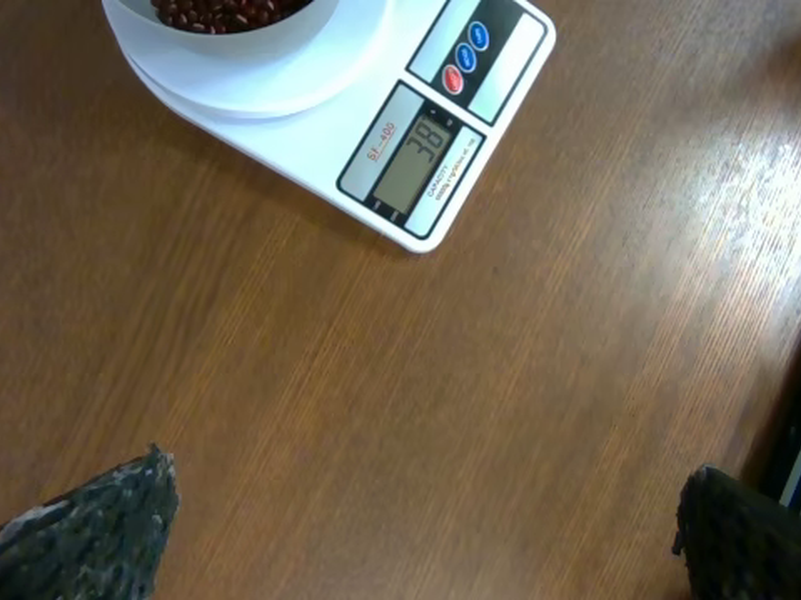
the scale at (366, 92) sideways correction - 3.6 cm to the left.
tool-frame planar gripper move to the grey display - 0.5 cm to the left, then 2.0 cm up.
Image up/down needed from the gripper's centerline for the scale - Up.
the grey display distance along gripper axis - 22.4 cm.
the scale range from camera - 28.2 cm.
